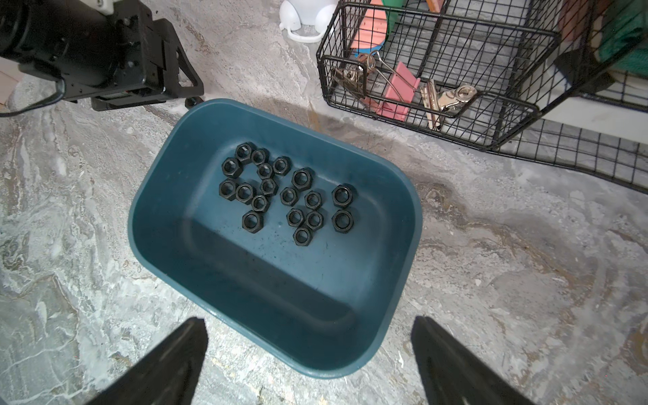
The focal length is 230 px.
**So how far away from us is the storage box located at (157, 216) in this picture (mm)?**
237

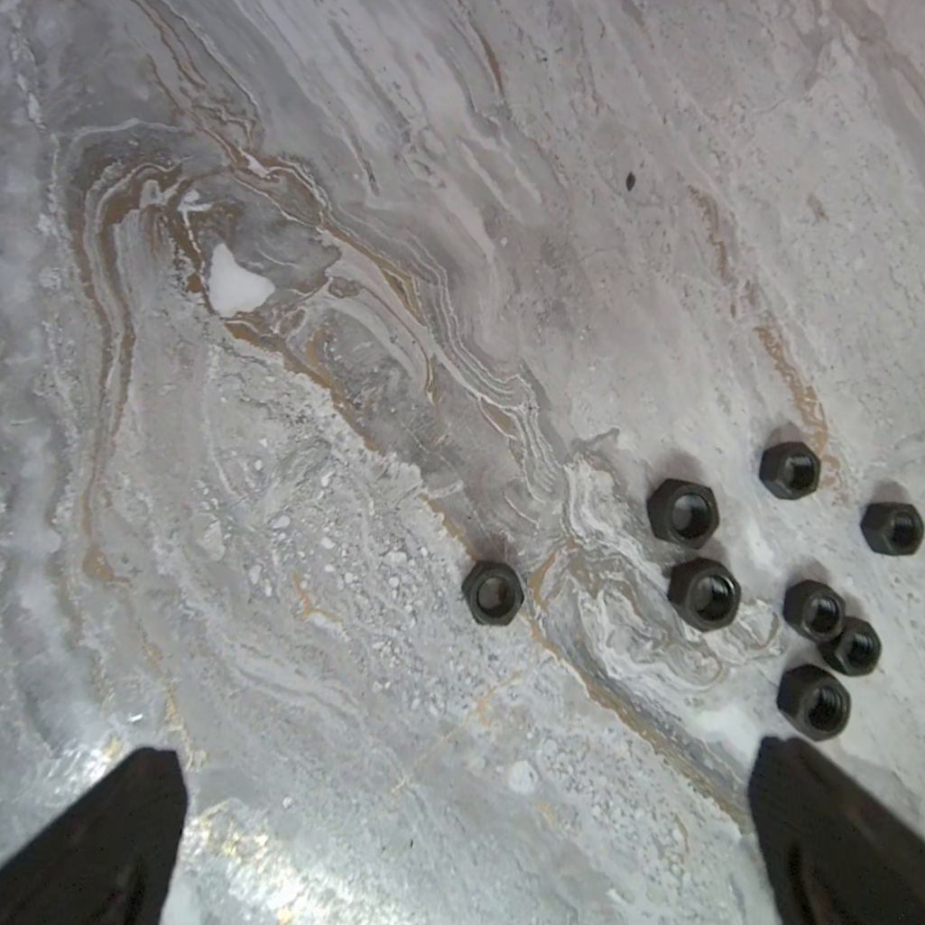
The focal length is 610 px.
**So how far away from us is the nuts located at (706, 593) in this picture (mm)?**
214

